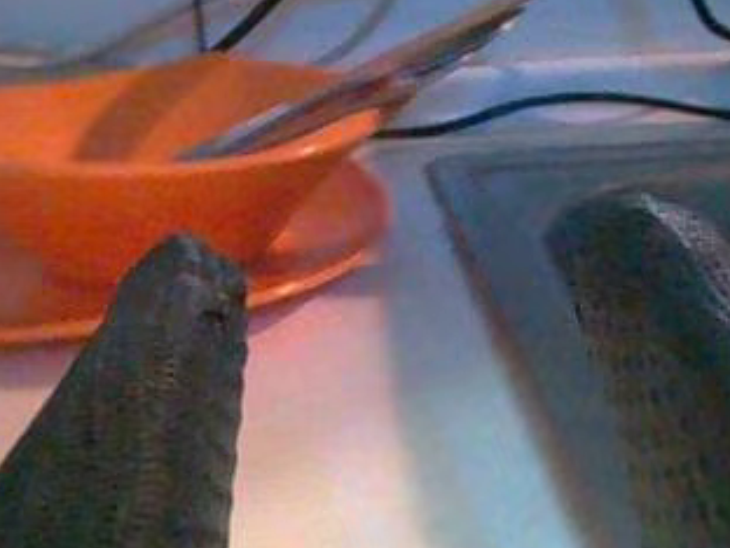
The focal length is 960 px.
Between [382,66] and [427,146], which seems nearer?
[382,66]

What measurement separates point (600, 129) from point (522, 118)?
4.3 centimetres

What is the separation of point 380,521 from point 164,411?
154mm

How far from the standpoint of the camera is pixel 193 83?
434 millimetres

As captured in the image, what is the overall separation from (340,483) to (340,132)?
0.126m

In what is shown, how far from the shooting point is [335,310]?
1.067ft

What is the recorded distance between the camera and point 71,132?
412mm

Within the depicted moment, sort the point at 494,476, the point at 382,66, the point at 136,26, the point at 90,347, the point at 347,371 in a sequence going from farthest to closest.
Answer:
1. the point at 136,26
2. the point at 382,66
3. the point at 347,371
4. the point at 494,476
5. the point at 90,347

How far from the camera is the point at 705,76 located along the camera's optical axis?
20.64 inches

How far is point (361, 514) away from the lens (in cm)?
22.0

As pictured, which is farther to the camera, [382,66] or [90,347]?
[382,66]

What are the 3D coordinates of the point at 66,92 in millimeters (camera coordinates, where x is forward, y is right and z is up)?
(419, -135, 81)

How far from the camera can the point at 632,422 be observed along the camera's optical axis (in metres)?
0.089

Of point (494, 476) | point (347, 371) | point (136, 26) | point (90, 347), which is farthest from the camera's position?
point (136, 26)

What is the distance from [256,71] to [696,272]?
1.207 feet

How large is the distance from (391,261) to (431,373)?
3.59 inches

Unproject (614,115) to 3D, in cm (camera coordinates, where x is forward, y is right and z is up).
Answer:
(52.8, 14.0, 8.8)

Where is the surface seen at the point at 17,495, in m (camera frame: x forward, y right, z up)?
(0.066, -0.024, -0.015)

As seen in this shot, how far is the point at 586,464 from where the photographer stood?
0.758ft

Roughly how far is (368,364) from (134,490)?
224mm

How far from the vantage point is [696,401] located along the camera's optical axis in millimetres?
74

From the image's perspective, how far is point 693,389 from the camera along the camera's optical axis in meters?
0.075

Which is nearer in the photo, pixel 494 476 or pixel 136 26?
pixel 494 476
